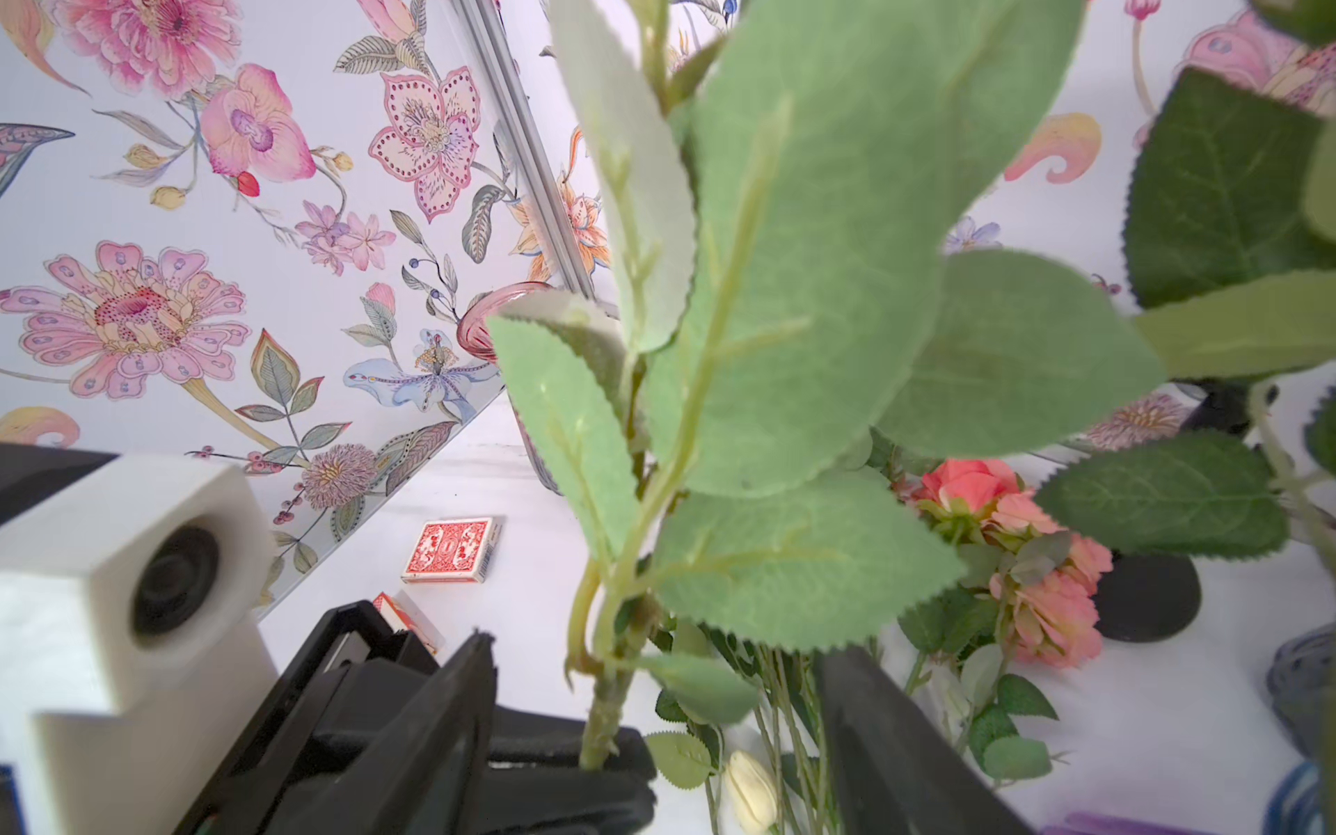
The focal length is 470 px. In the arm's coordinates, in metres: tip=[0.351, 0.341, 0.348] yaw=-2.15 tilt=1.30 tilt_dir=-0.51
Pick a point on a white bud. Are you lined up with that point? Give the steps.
White bud: at (752, 788)
Going straight down, the gripper lands at: (655, 666)
Offset right in the picture ≈ 0.000 m
Offset up in the picture ≈ 0.032 m, ignoring height (the point only appears below the landing spot because of the viewpoint)
Picture right, in the arm's axes = (cos(yaw), sin(yaw)) = (cos(-2.15), sin(-2.15)) = (-0.547, -0.837)
Picture up, in the arm's axes = (-sin(yaw), cos(yaw)) = (0.837, -0.547)
Move = offset right × picture right + offset up × picture up = 0.000 × (-0.547, -0.837) + 0.032 × (0.837, -0.547) = (0.027, -0.018) m
Target = tip + move = (0.351, 0.341) + (0.027, -0.018) = (0.378, 0.323) m
Length of the move = √(0.027² + (-0.018)²) = 0.032 m
Lined up (within 0.02 m)? 0.032 ≥ 0.02, so no
